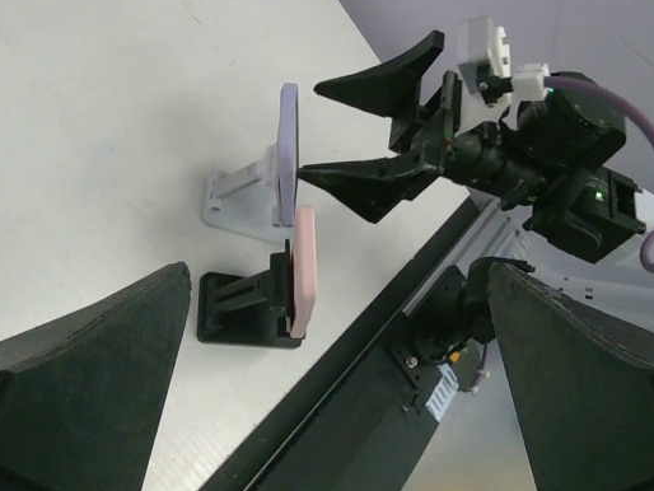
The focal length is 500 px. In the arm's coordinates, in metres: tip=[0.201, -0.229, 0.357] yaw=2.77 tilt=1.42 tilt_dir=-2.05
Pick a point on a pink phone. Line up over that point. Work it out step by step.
Pink phone: at (306, 258)
Going straight down, the gripper lands at: (76, 404)
Gap right in the picture ≈ 0.093 m
Gap up in the picture ≈ 0.088 m
Picture right, in the arm's axes = (cos(yaw), sin(yaw)) = (cos(2.77), sin(2.77)) = (-0.932, 0.363)
Picture up, in the arm's axes = (-sin(yaw), cos(yaw)) = (-0.363, -0.932)
Move = gap right · picture right + gap up · picture up = 0.093 · (-0.932, 0.363) + 0.088 · (-0.363, -0.932) = (-0.119, -0.048) m
Target = tip + move = (0.201, -0.229) + (-0.119, -0.048) = (0.082, -0.277) m
Length of the move = √((-0.119)² + (-0.048)²) = 0.128 m
Lined up before moving (within 0.02 m)? 0.128 ≥ 0.02, so no
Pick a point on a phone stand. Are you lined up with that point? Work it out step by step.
Phone stand: at (248, 201)
Going straight down, the gripper lands at: (76, 404)
Gap right in the picture ≈ 0.124 m
Gap up in the picture ≈ 0.227 m
Picture right, in the arm's axes = (cos(yaw), sin(yaw)) = (cos(2.77), sin(2.77)) = (-0.932, 0.363)
Picture up, in the arm's axes = (-sin(yaw), cos(yaw)) = (-0.363, -0.932)
Move = gap right · picture right + gap up · picture up = 0.124 · (-0.932, 0.363) + 0.227 · (-0.363, -0.932) = (-0.198, -0.167) m
Target = tip + move = (0.201, -0.229) + (-0.198, -0.167) = (0.003, -0.396) m
Length of the move = √((-0.198)² + (-0.167)²) = 0.259 m
Lined up (within 0.02 m)? 0.259 ≥ 0.02, so no
